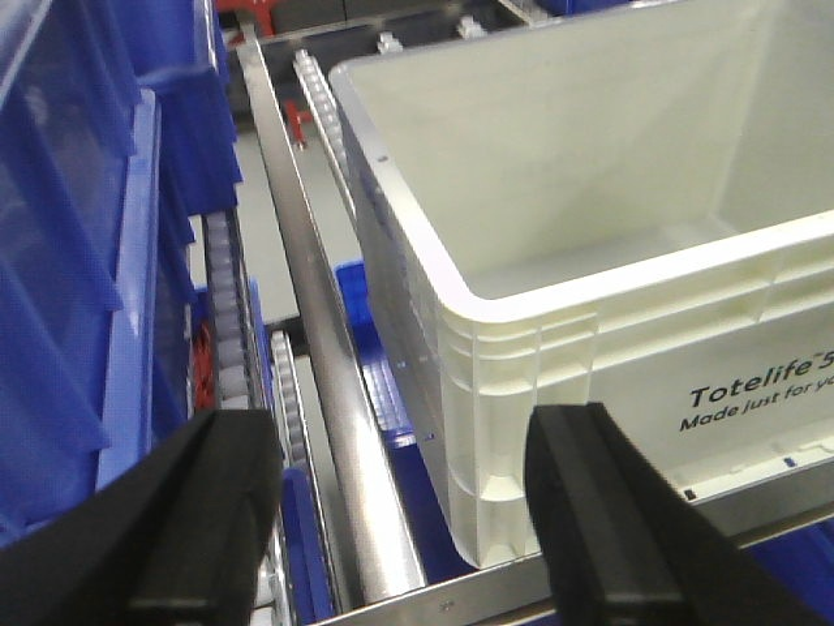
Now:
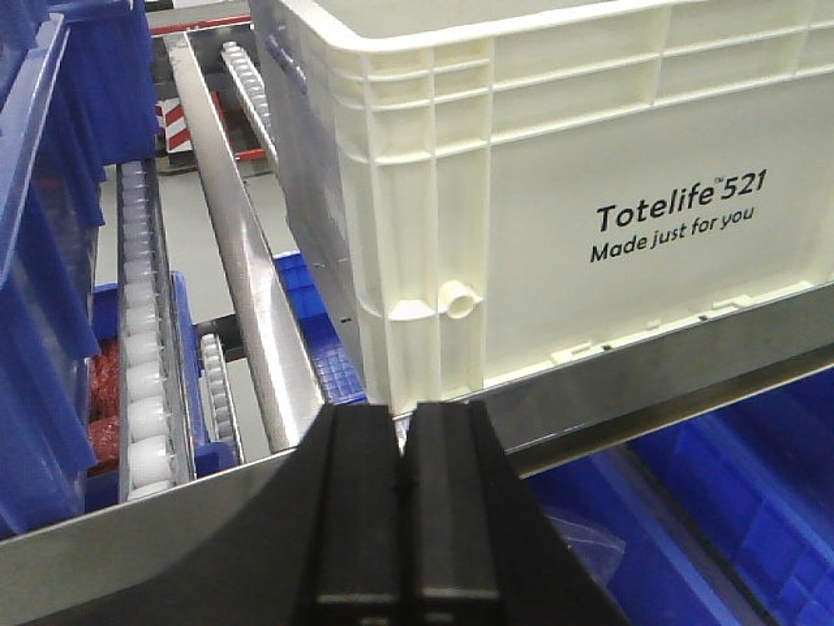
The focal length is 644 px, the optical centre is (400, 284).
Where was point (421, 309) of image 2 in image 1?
[510, 488]
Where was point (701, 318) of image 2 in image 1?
[788, 462]
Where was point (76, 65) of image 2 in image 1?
[164, 131]
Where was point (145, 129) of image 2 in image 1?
[228, 181]
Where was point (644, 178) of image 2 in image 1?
[741, 363]
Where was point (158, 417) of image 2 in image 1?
hidden
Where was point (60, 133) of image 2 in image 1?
[159, 233]
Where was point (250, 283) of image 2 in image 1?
[338, 388]
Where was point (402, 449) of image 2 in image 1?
on the gripper
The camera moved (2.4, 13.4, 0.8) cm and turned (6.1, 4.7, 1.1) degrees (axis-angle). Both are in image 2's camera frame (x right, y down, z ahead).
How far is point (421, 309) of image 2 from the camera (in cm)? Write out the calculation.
Same point in image 1: (510, 488)
Lens distortion: small
With the camera's turn undone = (510, 488) rotated by (-6.1, -4.7, -1.1) degrees = (464, 562)
Parallax in y = 562 - 309 = 253 px
Pixels from centre = 562 - 284 = 278 px
Depth = (focal length * move down - pixels from centre * move ahead) / parallax = (644 * 13.4 - 278 * 0.8) / 253 = (8629.6 - 222.4) / 253 = 8407.2 / 253 = 33.2 cm
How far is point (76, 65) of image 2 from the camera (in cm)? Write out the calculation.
Same point in image 1: (164, 131)
Lens distortion: small
With the camera's turn undone = (164, 131) rotated by (-6.1, -4.7, -1.1) degrees = (105, 203)
Parallax in y = 203 - 65 = 138 px
Pixels from centre = 203 - 284 = -81 px
Depth = (focal length * move down - pixels from centre * move ahead) / parallax = (644 * 13.4 - (-81) * 0.8) / 138 = (8629.6 - (-64.8)) / 138 = 8694.4 / 138 = 63.0 cm
